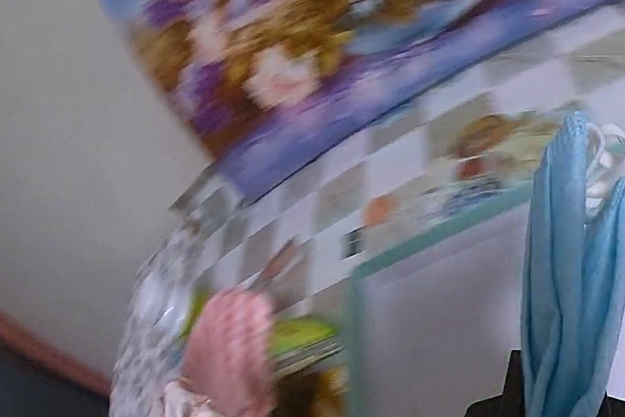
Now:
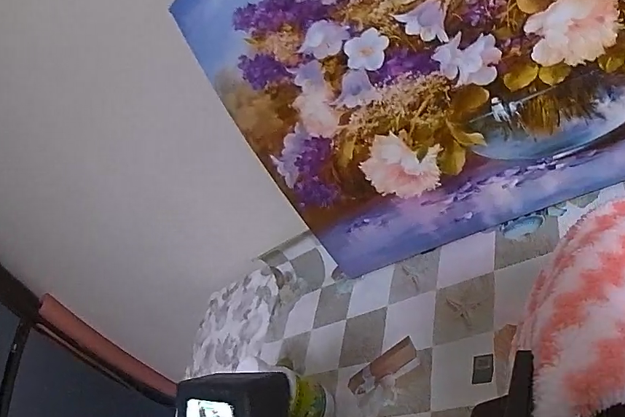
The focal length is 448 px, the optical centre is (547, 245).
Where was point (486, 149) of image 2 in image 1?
[353, 45]
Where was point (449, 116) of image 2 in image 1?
[319, 20]
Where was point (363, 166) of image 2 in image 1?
[250, 84]
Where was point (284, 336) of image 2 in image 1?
[194, 277]
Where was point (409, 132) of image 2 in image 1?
[286, 42]
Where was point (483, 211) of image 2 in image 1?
[357, 108]
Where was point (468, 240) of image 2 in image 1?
[348, 140]
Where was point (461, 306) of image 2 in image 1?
[337, 195]
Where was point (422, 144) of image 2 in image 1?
[297, 52]
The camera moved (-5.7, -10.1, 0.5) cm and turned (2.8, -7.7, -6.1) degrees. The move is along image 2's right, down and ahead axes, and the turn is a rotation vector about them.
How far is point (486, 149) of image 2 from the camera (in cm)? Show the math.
In image 1: (353, 45)
Lens distortion: too large to triangulate
Depth by eye ~ 39.0 cm
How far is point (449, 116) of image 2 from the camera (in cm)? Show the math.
In image 1: (319, 20)
Lens distortion: too large to triangulate
Depth by eye ~ 37.1 cm
